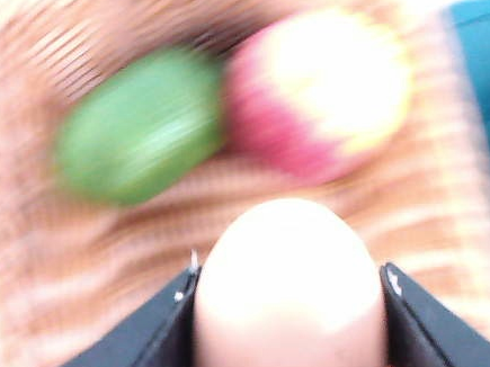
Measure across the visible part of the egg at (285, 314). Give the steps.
True size ≈ 4.0 cm
Endpoints: (195, 314), (384, 314)
Size in pixels = 384 - 195 = 189 px
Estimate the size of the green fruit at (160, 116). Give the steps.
True size ≈ 8.7 cm
Endpoints: (63, 184), (221, 75)
Size in pixels = sqrt((221 - 63)^2 + (184 - 75)^2) = 192 px
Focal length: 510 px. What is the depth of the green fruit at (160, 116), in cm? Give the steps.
Depth = focal length * true size / size in pixels = 510 * 8.7 / 192 = 23.1 cm
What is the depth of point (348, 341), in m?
0.101
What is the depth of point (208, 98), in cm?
23.5
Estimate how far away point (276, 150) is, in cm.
21.1
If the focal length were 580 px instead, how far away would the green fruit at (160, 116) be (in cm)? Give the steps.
Depth = focal length * true size / size in pixels = 580 * 8.7 / 192 = 26.3 cm
